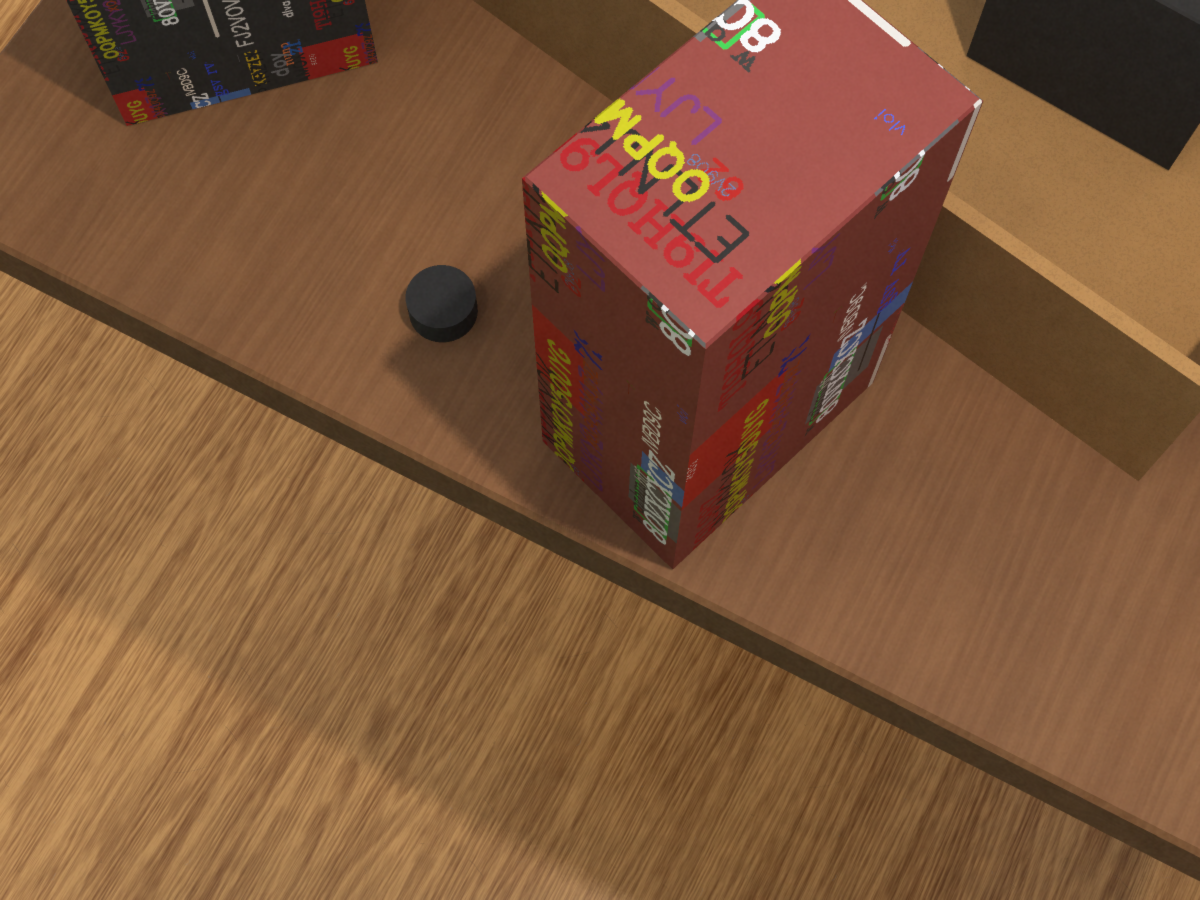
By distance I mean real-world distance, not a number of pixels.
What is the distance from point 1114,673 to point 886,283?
160mm

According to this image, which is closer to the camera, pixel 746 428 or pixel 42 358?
pixel 746 428

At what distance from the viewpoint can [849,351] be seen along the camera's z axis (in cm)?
51.9

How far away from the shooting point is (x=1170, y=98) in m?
0.581

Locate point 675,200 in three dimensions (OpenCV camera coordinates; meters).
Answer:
(0.018, -0.060, 0.409)

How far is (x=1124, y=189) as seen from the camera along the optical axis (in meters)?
0.611

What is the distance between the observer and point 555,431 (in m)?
0.555

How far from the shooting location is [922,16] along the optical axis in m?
0.637

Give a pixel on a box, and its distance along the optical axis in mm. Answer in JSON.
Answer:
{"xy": [733, 254], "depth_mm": 404}

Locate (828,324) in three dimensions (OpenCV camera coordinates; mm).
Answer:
(64, -35, 471)

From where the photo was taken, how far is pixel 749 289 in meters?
0.401

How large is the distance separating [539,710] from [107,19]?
836mm

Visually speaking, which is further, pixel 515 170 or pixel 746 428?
pixel 515 170

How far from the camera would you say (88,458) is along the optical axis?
1.390m

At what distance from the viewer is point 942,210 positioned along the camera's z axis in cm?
52.9

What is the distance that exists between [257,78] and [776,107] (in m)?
0.266

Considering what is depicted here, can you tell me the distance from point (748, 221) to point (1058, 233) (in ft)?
0.774

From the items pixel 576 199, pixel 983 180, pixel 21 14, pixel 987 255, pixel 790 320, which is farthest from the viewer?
pixel 21 14
